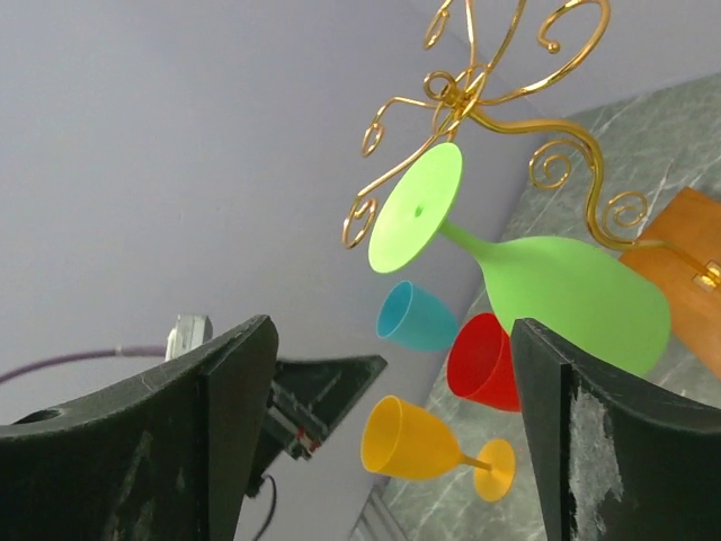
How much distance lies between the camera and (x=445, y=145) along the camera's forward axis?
9.87 inches

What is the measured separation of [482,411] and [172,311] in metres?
0.442

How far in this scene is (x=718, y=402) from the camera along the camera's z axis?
0.385 metres

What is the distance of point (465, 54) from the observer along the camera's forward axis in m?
0.787

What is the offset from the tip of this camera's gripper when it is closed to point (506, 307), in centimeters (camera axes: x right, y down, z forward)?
(7.3, 0.3, 12.3)

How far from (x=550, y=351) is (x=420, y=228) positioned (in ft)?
0.451

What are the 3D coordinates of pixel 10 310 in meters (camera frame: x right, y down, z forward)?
(-0.418, 0.048, 0.631)

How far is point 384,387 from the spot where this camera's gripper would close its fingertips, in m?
0.663

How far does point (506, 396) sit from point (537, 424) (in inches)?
12.93

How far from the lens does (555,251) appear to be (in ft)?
0.853

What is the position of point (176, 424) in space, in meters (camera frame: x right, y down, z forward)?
(-0.032, 0.027, 0.090)

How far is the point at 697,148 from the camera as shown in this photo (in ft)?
1.700

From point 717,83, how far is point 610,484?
0.654 m

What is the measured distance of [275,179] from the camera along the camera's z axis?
715 millimetres

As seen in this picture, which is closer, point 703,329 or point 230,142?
point 703,329

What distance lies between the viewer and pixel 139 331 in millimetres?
680

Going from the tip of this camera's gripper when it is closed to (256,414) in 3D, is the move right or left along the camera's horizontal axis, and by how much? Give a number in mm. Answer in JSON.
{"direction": "left", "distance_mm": 37}

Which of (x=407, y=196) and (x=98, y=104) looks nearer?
(x=407, y=196)

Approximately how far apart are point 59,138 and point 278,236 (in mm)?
287

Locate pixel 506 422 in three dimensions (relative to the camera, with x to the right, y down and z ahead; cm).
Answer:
(18.6, 19.3, 60.6)

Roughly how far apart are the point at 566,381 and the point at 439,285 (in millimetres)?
714

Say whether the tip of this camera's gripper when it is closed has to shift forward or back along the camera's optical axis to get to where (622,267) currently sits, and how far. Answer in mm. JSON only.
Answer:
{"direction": "forward", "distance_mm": 120}

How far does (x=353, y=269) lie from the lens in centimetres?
76.2

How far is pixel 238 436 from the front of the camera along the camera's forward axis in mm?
121

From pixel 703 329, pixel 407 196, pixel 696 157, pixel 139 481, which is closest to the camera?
pixel 139 481

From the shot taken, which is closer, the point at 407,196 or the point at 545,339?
the point at 545,339

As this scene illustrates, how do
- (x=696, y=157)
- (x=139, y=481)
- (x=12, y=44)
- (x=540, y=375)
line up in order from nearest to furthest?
(x=139, y=481) < (x=540, y=375) < (x=696, y=157) < (x=12, y=44)
